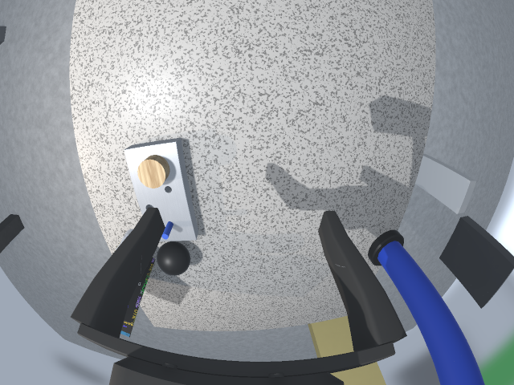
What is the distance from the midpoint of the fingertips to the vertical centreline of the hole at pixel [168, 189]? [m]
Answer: 0.10 meters
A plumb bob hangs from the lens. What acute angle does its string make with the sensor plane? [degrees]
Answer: 63 deg
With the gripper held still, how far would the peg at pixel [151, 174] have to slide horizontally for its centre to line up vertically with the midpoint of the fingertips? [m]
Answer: 0.11 meters
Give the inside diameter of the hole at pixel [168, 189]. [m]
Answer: 0.01 meters
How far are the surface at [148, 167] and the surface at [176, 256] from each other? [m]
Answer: 0.14 meters
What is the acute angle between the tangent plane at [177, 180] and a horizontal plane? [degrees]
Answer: 0 deg
